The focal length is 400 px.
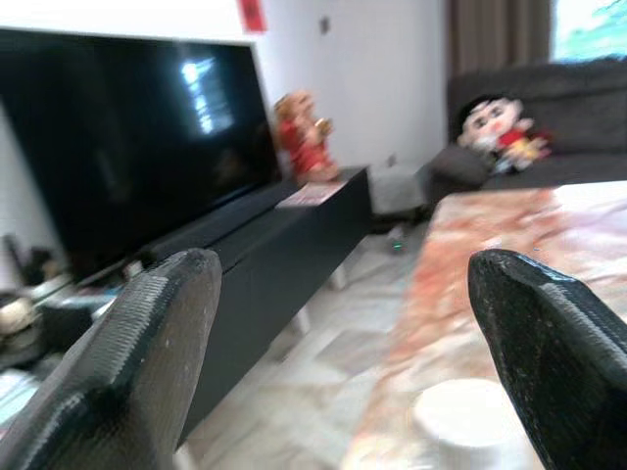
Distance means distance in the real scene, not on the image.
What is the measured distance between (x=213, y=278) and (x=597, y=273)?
47.5cm

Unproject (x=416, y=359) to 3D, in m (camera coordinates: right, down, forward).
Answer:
(0.092, 0.120, 0.362)

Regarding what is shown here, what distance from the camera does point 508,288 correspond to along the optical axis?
80 mm

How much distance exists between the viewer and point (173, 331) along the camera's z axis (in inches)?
2.68

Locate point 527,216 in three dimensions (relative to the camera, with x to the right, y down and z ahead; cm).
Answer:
(32.9, -1.9, 61.5)

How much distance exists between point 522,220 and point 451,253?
0.15m

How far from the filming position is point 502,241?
552mm

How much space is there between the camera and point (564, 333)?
64 millimetres

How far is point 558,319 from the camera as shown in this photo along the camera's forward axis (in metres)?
0.07

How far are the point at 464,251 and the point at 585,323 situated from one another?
20.06 inches

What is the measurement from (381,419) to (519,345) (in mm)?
261

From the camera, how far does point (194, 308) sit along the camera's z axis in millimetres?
79

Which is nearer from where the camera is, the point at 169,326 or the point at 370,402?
the point at 169,326

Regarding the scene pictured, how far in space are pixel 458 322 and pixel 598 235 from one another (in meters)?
0.26

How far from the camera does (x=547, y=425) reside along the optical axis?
70 mm

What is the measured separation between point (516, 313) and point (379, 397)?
0.922 ft

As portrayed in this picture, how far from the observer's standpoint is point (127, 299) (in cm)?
6.9

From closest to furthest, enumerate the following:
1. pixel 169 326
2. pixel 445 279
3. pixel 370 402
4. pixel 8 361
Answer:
1. pixel 169 326
2. pixel 370 402
3. pixel 445 279
4. pixel 8 361

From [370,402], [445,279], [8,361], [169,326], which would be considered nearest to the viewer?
[169,326]

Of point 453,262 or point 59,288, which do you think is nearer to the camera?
point 453,262

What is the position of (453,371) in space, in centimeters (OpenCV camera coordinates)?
(11.8, 12.3, 33.9)

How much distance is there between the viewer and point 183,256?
0.293 ft

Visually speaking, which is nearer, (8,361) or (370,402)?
(370,402)
